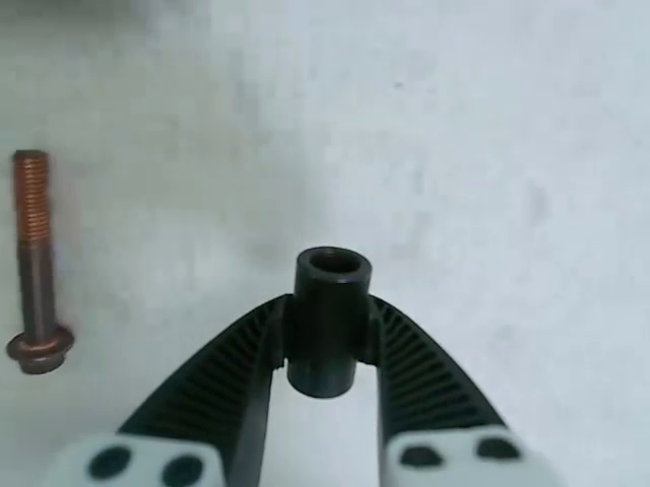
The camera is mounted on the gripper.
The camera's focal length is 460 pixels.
Can you tell me which is farther away, the upright black sleeve or the bolt?
Answer: the bolt
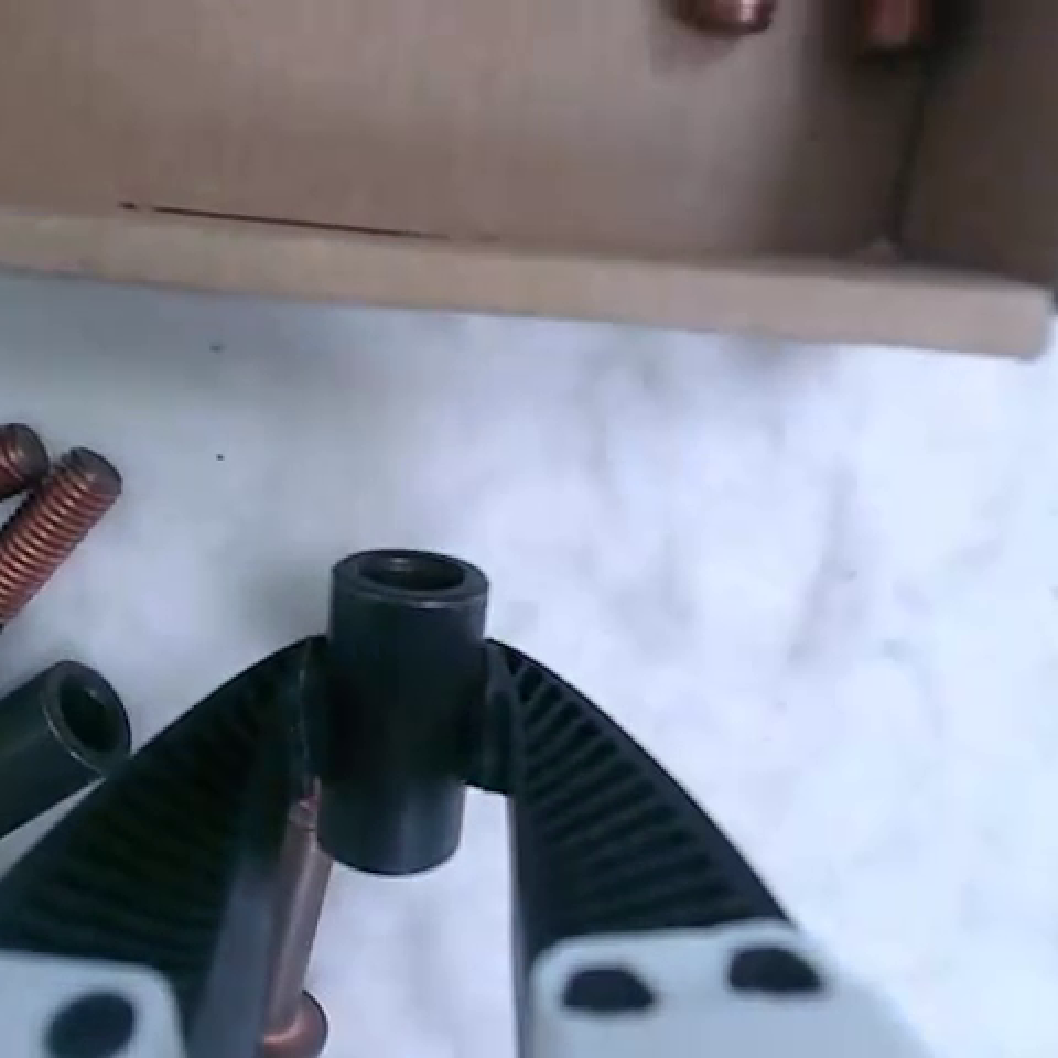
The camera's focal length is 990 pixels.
Can you tell me which is farther away, the desk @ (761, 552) or the box?
Answer: the desk
